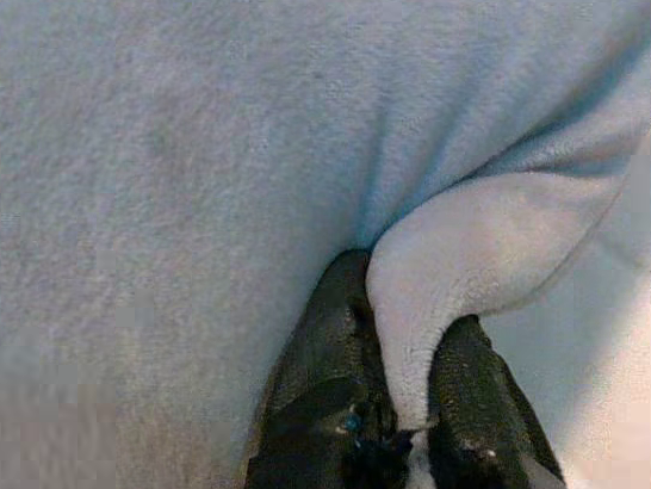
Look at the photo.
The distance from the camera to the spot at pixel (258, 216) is 0.070 m.
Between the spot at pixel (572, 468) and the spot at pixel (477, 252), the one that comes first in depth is the spot at pixel (477, 252).
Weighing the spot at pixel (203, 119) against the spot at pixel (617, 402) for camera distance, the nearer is the spot at pixel (203, 119).
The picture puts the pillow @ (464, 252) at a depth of 0.080 m.
